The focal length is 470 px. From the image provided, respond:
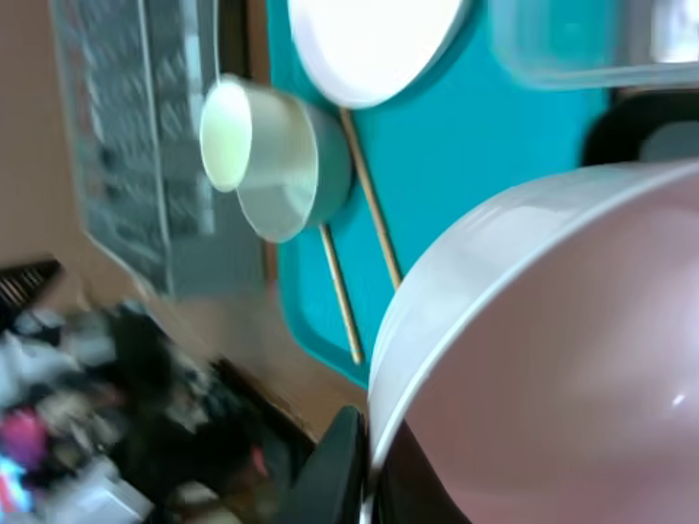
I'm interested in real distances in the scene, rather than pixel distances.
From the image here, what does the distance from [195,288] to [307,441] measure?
20.2 centimetres

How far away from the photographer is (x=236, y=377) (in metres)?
0.639

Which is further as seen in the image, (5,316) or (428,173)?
(5,316)

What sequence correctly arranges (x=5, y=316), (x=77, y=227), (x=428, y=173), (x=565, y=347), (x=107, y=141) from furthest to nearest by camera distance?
(x=77, y=227), (x=107, y=141), (x=5, y=316), (x=428, y=173), (x=565, y=347)

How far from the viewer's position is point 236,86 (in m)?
0.330

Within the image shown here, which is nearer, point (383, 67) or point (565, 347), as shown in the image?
point (565, 347)

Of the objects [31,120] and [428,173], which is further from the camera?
[31,120]

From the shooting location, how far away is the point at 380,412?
8.0cm

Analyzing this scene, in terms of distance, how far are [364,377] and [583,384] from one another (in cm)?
26.9

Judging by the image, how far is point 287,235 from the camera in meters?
0.385

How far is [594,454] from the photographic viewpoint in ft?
0.429

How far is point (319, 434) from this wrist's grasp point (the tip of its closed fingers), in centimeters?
42.9

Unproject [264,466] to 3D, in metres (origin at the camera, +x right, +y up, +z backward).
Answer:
(-0.100, -0.242, -0.561)

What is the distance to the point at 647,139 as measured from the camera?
208 mm

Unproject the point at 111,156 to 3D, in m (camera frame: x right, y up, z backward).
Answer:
(-0.389, 0.173, -0.786)

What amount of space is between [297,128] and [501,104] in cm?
14.1

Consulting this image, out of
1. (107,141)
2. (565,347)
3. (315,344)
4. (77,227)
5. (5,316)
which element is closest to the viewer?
(565,347)

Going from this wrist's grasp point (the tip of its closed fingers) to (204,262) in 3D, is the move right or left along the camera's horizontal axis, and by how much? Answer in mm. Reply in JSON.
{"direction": "left", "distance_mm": 153}

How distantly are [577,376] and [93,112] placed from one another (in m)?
0.884

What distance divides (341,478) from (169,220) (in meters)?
0.447

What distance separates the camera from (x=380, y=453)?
72 mm

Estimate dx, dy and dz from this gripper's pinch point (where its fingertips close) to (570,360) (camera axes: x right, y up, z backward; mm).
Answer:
(59, 7, -37)

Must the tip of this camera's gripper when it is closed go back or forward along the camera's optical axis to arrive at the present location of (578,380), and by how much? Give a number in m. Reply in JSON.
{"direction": "forward", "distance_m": 0.037}

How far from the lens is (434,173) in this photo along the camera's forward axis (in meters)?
0.315

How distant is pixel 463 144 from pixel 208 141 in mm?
193

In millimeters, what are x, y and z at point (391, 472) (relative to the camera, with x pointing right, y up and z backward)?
(6, -30, -67)

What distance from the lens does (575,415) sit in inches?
5.22
